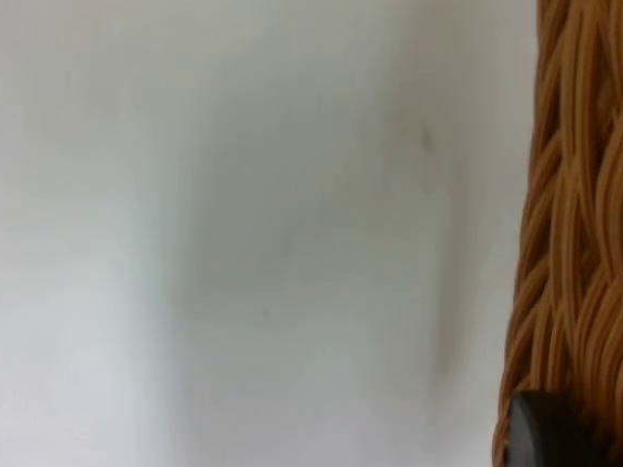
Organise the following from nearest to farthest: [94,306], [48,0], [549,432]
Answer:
1. [549,432]
2. [48,0]
3. [94,306]

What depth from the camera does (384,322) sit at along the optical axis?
0.219 m

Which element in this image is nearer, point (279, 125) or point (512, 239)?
point (279, 125)

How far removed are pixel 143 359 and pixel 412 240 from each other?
92mm

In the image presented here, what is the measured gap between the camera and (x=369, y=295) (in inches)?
8.39

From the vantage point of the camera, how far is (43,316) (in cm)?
16.7

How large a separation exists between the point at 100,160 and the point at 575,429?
123 millimetres

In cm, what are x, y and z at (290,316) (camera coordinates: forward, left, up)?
(20.1, 0.6, -2.5)

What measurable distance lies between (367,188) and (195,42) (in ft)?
0.220

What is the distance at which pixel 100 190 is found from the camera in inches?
6.53

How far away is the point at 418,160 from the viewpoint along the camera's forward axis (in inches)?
8.24

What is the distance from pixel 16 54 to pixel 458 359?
6.70 inches

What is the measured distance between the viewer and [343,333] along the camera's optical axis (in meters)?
0.212

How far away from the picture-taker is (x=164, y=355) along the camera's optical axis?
18.5 cm

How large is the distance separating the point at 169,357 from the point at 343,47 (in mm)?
99

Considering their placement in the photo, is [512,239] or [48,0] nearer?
[48,0]

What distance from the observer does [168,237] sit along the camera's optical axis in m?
0.177

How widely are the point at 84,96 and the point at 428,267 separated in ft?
0.394

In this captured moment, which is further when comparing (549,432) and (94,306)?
(94,306)

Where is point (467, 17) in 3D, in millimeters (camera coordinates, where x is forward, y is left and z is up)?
(205, -48, 65)

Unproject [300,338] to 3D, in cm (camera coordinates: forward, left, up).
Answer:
(20.4, 0.4, -3.3)

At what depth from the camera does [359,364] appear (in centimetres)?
21.8

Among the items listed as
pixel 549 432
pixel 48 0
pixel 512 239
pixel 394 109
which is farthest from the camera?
pixel 512 239
